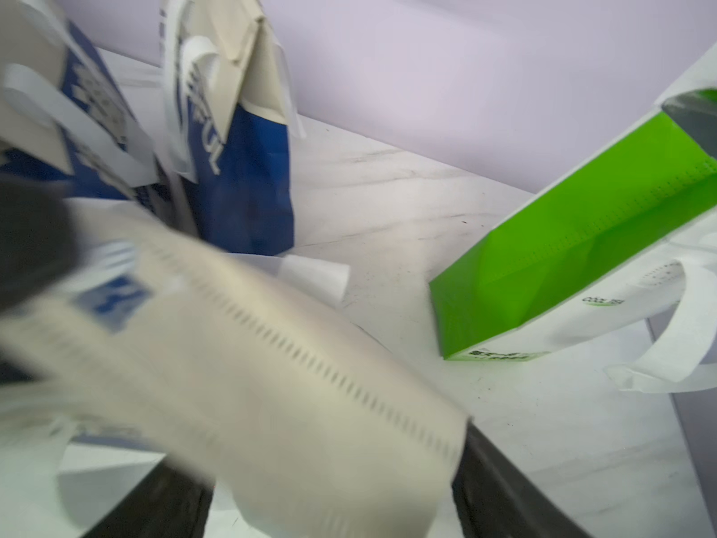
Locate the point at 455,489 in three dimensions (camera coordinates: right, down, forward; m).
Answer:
(0.028, 0.060, 0.093)

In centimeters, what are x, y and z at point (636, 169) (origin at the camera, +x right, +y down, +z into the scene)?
(18.6, -6.3, 22.2)

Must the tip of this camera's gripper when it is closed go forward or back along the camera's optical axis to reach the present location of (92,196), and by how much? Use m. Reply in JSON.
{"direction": "forward", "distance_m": 0.098}

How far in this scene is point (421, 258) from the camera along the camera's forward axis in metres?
0.461

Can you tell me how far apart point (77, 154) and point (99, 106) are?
0.094m

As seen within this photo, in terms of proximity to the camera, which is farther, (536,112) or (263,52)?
(536,112)

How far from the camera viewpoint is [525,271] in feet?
0.959

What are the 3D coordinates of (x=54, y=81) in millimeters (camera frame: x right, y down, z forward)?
(-232, -133, 204)

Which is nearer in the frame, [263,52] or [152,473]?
[152,473]

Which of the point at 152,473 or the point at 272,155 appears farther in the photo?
the point at 272,155

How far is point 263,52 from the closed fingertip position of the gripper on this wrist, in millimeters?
210

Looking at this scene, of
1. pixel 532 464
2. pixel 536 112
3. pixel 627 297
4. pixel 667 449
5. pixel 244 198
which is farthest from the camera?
pixel 536 112

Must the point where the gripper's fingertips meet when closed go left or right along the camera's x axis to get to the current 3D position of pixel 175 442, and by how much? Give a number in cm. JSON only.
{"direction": "left", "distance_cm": 2.5}

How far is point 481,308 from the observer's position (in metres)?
0.327

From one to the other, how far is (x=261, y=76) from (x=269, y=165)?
0.081 meters

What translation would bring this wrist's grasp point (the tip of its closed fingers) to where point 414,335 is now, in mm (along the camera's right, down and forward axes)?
(78, 30, 304)

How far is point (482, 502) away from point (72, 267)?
0.102 m

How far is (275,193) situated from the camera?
0.997ft

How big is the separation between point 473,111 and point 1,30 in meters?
0.560

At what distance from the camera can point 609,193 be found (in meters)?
0.237

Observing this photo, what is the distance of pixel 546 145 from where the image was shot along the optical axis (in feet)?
1.789

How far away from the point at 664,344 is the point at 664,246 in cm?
5.7

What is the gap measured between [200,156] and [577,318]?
347 millimetres

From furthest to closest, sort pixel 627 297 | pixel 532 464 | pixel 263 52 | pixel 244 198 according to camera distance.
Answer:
pixel 532 464 → pixel 244 198 → pixel 627 297 → pixel 263 52

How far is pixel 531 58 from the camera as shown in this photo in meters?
0.453

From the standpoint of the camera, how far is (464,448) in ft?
0.289

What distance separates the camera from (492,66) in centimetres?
46.8
